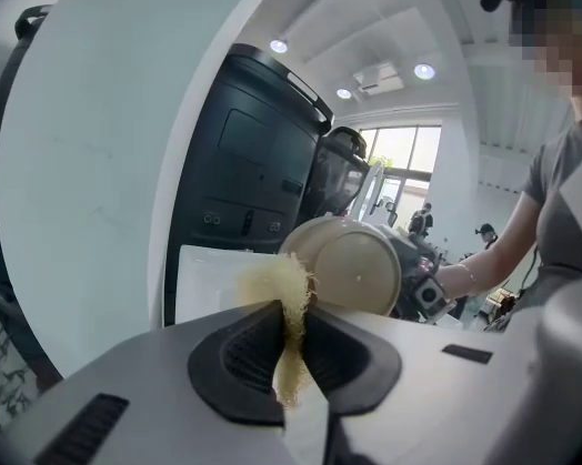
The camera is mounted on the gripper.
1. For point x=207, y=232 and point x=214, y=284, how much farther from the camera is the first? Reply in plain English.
By about 16.7 centimeters.
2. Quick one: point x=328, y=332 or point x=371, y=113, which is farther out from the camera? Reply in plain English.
Point x=371, y=113, I'd say.
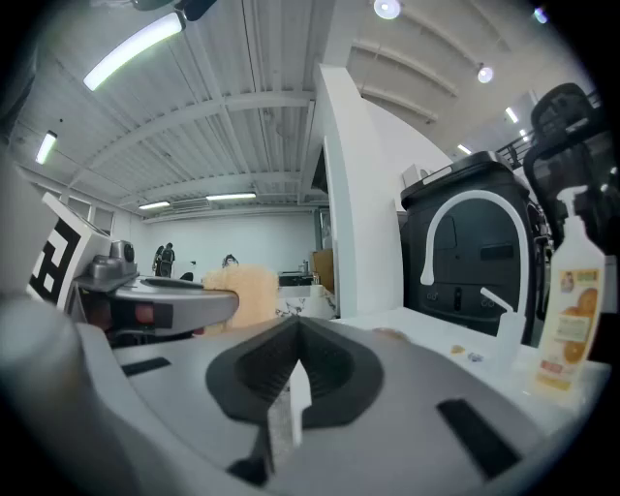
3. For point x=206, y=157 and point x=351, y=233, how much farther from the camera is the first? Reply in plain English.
By about 162.6 centimeters.
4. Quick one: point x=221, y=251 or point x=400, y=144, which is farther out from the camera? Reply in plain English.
Point x=221, y=251, I'd say.
